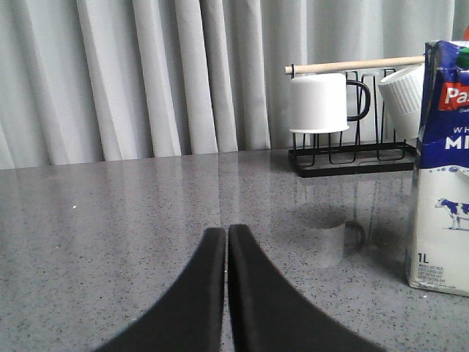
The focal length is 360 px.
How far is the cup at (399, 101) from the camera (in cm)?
55.9
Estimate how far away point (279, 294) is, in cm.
7.4
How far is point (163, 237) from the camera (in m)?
0.426
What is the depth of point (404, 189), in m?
0.515
